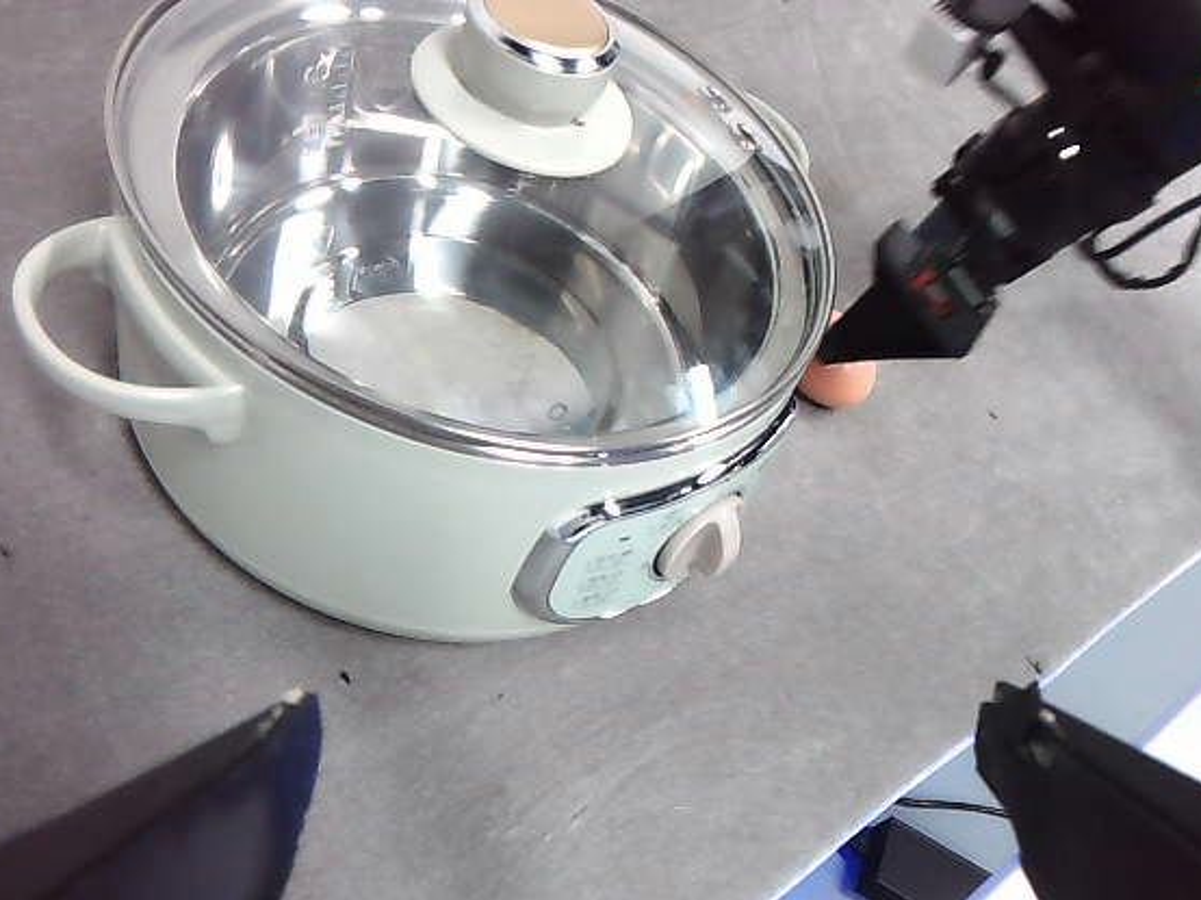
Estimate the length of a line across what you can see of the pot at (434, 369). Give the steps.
Physical size: about 21.3 cm
Opposite edges: (113, 172), (780, 431)
Size in the image = sqrt((780 - 113)^2 + (431 - 172)^2) = 716 px
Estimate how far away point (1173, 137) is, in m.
0.36
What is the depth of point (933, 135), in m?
0.73
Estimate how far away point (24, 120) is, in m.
0.45
